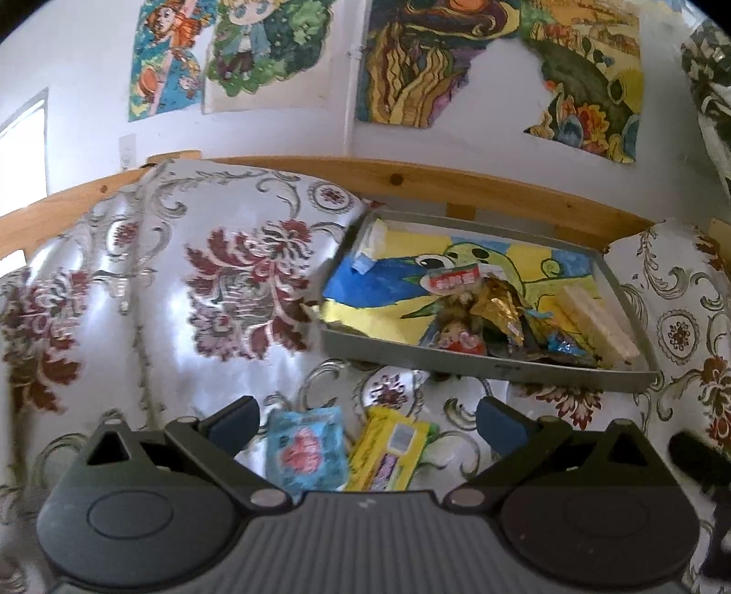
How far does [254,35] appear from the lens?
0.446 meters

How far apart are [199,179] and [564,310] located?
488mm

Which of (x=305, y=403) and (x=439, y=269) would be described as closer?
(x=305, y=403)

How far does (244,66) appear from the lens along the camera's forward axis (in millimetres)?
479

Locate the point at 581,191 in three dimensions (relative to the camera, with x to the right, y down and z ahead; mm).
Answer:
(390, -230, 501)

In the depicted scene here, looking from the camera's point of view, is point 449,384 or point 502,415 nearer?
point 502,415

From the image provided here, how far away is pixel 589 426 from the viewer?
262 mm

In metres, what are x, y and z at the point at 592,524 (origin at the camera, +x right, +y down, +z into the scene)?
(0.041, 0.038, 0.042)

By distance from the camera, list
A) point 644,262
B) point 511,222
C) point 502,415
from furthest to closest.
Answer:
point 511,222
point 644,262
point 502,415

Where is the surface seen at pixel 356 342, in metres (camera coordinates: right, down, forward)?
(-0.011, 0.022, 0.297)

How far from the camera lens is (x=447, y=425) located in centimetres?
26.4

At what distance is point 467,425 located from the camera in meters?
0.264

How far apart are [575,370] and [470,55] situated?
0.516 meters

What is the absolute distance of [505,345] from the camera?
0.949 feet

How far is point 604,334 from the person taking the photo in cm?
29.7

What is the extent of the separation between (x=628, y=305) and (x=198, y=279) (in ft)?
1.638

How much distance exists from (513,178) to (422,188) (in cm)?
17.7

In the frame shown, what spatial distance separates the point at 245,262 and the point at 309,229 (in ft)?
0.292

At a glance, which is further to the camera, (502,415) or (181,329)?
(181,329)

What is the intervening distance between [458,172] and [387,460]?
0.423 m

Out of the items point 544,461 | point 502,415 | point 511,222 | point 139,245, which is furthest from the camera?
point 511,222

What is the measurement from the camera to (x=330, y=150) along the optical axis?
54.6 cm

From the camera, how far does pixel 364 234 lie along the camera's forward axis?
439mm
